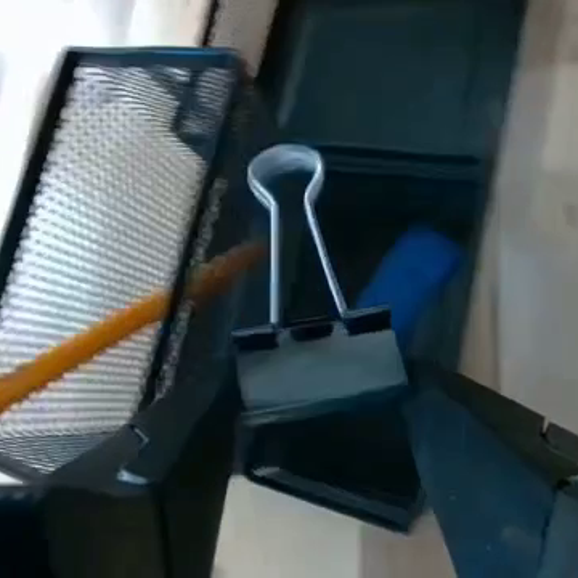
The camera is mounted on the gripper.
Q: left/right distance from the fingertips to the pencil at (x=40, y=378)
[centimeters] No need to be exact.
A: 6 cm to the left
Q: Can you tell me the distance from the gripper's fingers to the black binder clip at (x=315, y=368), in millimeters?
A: 11 mm
